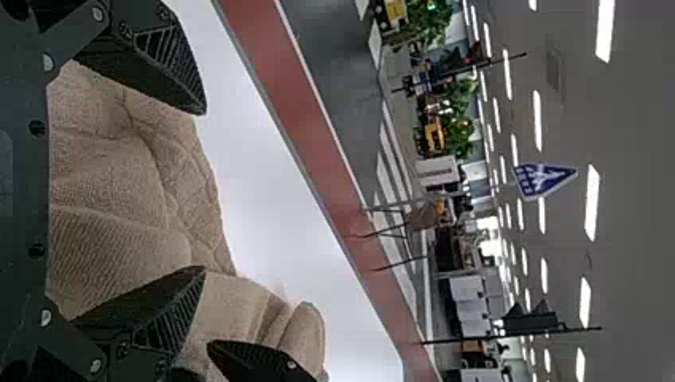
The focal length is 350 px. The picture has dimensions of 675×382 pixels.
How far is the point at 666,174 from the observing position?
2959mm

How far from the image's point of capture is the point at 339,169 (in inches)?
129.31

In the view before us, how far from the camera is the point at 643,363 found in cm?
405.6

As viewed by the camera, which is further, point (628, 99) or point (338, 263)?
point (628, 99)

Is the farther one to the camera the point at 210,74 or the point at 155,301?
the point at 210,74

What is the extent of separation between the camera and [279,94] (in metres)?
2.391

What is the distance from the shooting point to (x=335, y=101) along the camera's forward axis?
3.593 m

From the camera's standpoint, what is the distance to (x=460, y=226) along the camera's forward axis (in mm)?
9368

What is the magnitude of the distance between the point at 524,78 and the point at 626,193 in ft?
11.998

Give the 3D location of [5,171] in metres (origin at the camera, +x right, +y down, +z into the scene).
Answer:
(-0.090, -0.005, 0.093)

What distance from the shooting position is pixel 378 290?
3.695m

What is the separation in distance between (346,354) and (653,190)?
3.957 m

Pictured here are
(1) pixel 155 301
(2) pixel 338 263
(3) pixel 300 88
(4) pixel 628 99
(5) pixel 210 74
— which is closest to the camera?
(1) pixel 155 301

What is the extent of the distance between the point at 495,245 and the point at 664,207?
253.50 inches

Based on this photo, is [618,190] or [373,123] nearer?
[618,190]

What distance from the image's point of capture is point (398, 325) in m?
4.234

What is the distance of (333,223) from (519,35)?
5817 mm

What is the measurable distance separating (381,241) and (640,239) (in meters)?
2.730

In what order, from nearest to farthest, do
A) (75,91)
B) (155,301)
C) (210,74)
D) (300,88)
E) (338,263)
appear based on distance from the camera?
(155,301) < (75,91) < (210,74) < (338,263) < (300,88)

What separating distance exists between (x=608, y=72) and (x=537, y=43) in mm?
2368

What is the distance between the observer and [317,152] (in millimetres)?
2838

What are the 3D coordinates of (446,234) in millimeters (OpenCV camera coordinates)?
(2939, 1220, 9303)

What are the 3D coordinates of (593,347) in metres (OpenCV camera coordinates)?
(4.287, 2.659, 5.730)
